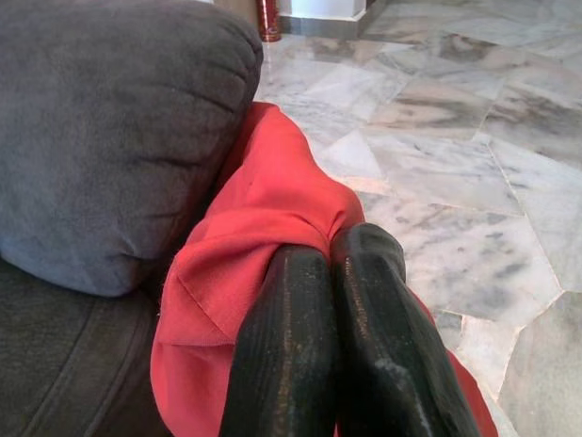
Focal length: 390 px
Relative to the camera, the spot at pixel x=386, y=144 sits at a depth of 116.5 cm.
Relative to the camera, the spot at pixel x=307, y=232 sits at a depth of 8.6 cm.
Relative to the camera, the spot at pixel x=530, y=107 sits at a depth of 129.4 cm.
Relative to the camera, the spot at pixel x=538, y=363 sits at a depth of 67.6 cm.
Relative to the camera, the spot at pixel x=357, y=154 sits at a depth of 113.5 cm.
